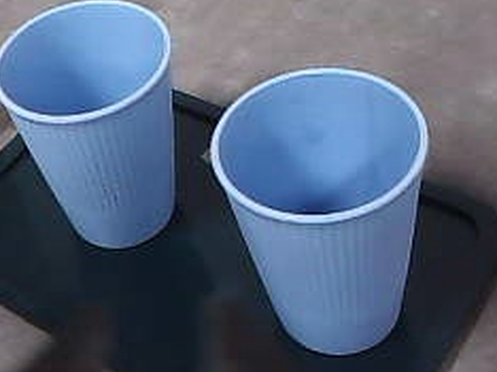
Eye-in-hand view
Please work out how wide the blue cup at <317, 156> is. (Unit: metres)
0.069 m

